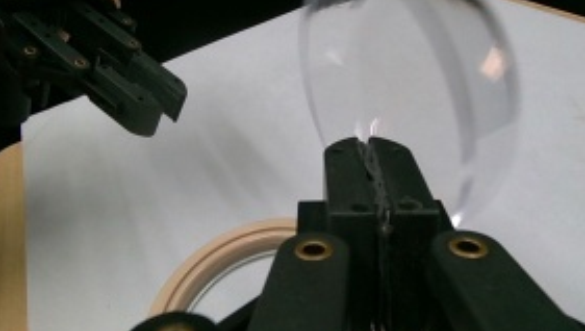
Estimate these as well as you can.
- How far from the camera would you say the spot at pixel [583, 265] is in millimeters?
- 226 millimeters
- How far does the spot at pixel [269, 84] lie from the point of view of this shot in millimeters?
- 438 millimeters
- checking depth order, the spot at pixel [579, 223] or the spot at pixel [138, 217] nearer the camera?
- the spot at pixel [579, 223]
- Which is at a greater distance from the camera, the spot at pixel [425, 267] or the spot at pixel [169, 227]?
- the spot at pixel [169, 227]
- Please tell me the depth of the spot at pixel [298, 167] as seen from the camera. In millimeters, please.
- 338 millimeters
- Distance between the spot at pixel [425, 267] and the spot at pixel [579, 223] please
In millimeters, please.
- 219 millimeters
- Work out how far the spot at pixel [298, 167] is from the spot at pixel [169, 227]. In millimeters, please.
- 100 millimeters
